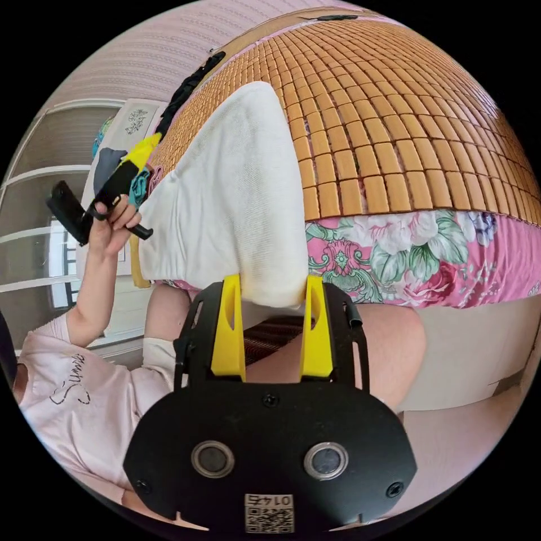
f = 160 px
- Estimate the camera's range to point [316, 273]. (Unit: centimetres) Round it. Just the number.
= 18
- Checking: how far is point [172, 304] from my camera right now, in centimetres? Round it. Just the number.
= 50
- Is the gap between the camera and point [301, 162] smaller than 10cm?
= nope
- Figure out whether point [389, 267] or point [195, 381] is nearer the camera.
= point [195, 381]
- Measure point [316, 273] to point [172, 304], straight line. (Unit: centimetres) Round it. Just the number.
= 53
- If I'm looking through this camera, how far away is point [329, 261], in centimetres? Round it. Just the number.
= 17
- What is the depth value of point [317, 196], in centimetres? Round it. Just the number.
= 16
